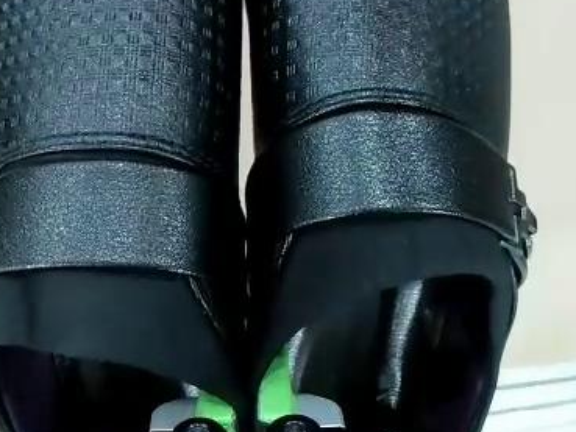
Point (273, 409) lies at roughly 4.6 in from the camera.
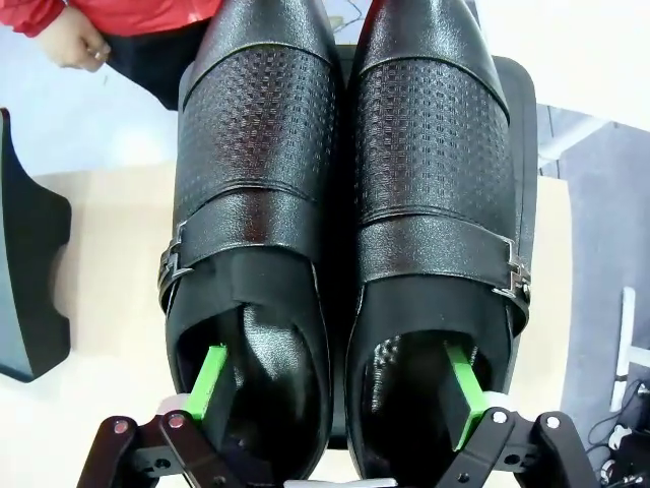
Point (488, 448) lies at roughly 3.0 in from the camera.
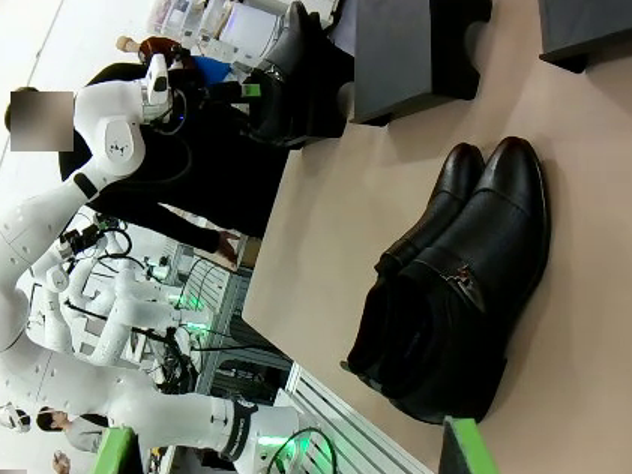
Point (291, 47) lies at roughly 37.9 in from the camera.
